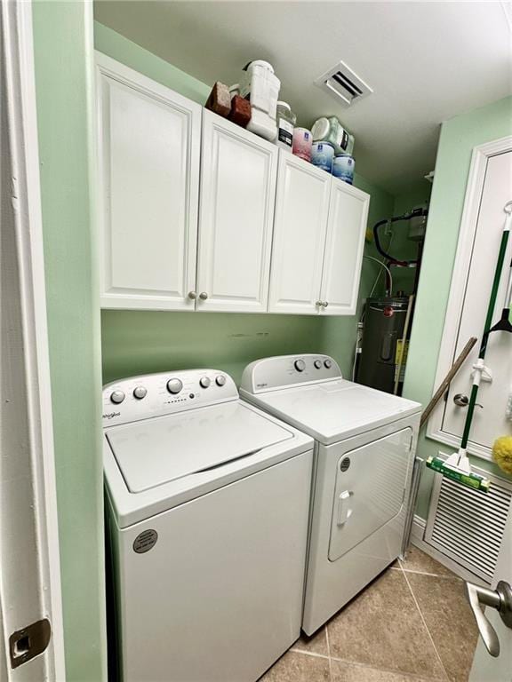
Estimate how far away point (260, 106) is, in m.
1.255
